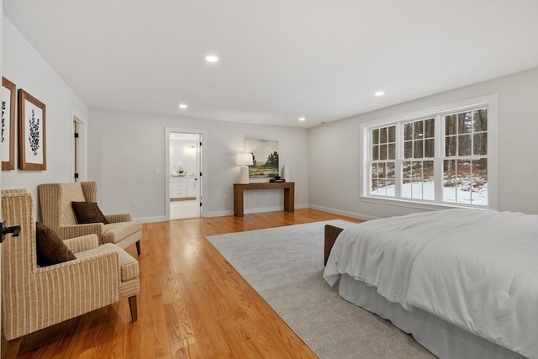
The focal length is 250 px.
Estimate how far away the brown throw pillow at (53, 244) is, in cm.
161.1
